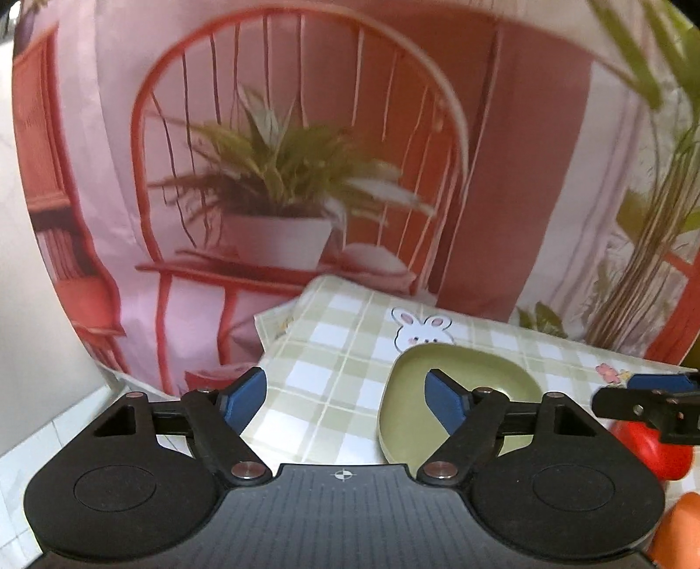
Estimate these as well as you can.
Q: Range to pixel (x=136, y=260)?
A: The depth of pixel (x=136, y=260) is 16.7 in.
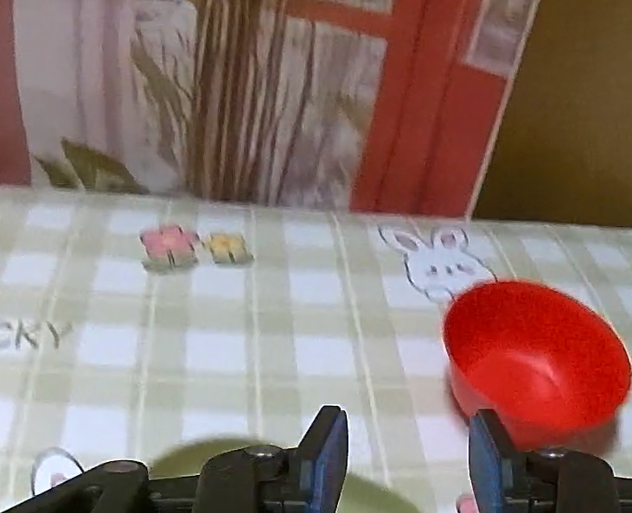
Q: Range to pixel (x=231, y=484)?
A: The depth of pixel (x=231, y=484) is 3.5 in.
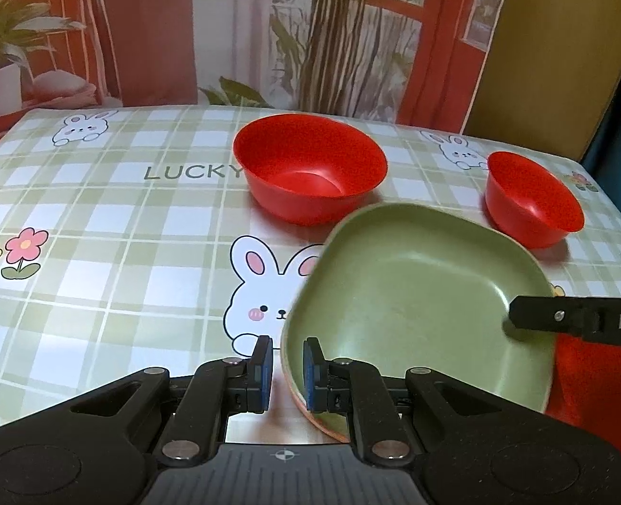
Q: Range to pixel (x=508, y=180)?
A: The depth of pixel (x=508, y=180) is 12.4 in.
